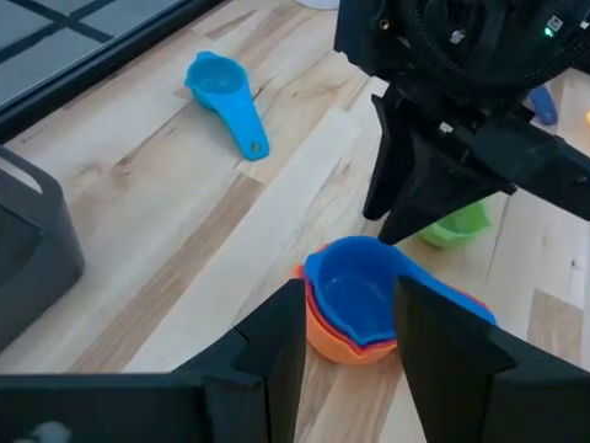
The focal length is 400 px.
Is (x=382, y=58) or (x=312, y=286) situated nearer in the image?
(x=382, y=58)

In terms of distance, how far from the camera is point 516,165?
161 millimetres

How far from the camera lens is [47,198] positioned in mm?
275

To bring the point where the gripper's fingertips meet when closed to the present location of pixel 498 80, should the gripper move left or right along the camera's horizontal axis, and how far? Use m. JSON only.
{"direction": "right", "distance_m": 0.077}

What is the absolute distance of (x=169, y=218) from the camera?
35.5cm

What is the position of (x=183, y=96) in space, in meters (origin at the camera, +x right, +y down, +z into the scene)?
(-0.125, -0.141, 0.455)

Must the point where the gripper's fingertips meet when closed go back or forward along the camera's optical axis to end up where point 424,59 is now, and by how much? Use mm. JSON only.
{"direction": "forward", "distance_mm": 77}

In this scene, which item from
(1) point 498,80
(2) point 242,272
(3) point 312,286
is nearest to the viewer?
(1) point 498,80

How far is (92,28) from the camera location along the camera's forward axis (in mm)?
1878

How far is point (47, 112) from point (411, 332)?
1.443 feet

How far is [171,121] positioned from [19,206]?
166 mm

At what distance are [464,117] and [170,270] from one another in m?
0.24

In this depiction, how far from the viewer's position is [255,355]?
0.06 meters

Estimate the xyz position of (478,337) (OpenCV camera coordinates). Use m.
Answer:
(0.032, 0.020, 0.068)

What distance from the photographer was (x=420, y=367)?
84 mm

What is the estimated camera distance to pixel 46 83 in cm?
41.2

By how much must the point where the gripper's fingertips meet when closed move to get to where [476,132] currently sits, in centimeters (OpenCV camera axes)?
(7.1, -6.2, 7.6)

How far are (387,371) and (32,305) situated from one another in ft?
0.83

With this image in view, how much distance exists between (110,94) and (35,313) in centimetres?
25.8

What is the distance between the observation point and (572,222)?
40.9 centimetres

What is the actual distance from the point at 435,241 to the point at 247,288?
17.6cm

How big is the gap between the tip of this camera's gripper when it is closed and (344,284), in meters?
0.20

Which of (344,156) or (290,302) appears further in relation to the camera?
(344,156)

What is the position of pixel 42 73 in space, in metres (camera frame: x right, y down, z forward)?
(-0.999, -0.587, 1.613)

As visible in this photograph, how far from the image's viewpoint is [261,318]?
0.08 m

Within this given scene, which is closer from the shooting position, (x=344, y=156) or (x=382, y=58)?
(x=382, y=58)

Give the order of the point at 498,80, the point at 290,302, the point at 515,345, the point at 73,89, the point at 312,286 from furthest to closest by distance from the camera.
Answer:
the point at 73,89
the point at 312,286
the point at 498,80
the point at 290,302
the point at 515,345
